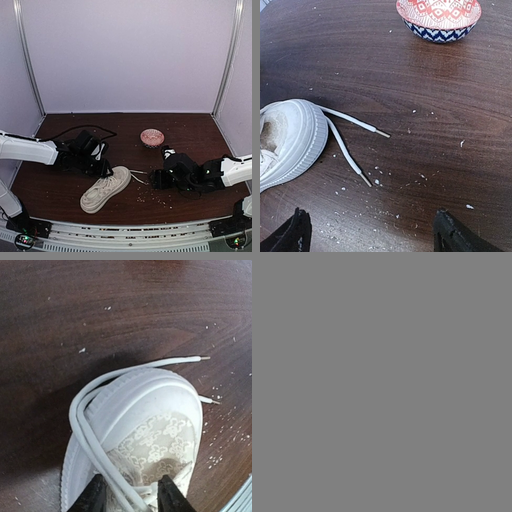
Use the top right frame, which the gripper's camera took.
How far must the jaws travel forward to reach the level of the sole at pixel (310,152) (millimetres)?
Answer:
104
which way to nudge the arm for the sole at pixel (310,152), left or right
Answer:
left
